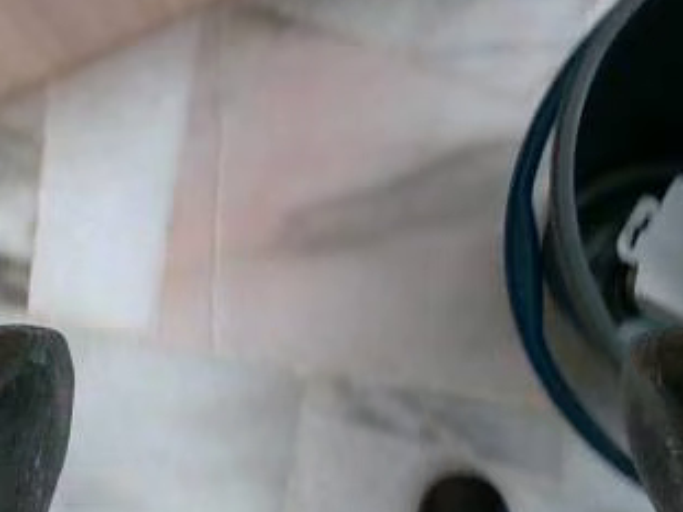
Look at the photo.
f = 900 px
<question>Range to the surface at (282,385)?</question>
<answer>678 millimeters.</answer>
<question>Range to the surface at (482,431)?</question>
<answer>664 millimeters.</answer>
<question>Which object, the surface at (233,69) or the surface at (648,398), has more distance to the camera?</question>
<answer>The surface at (233,69).</answer>
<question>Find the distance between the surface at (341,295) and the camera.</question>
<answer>693 millimeters.</answer>
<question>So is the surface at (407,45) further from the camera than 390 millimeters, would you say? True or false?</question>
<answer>True.</answer>
